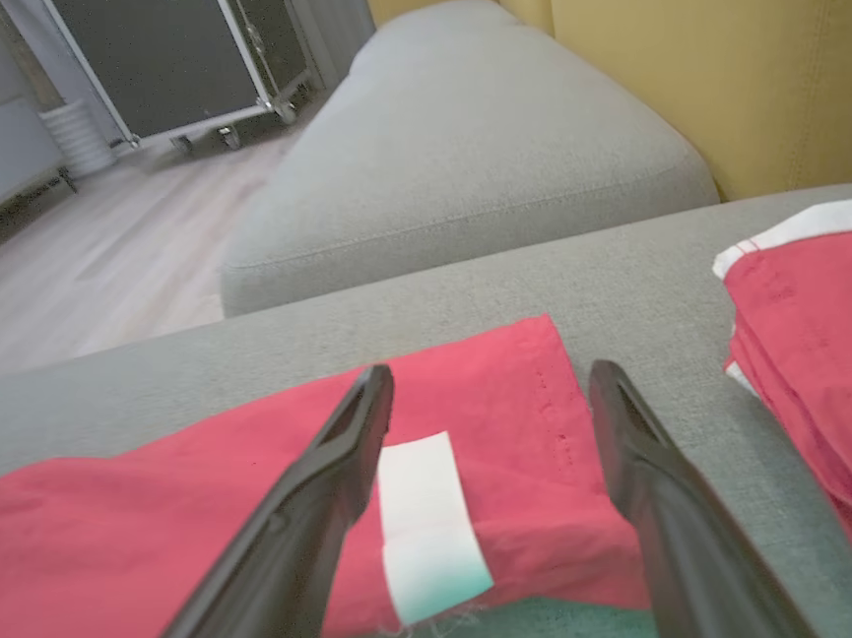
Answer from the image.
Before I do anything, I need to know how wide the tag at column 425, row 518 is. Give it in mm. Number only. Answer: 26
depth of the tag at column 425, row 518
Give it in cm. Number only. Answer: 14.6
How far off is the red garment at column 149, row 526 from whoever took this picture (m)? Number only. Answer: 0.174
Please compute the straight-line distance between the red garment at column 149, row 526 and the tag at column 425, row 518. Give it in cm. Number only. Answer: 10.9
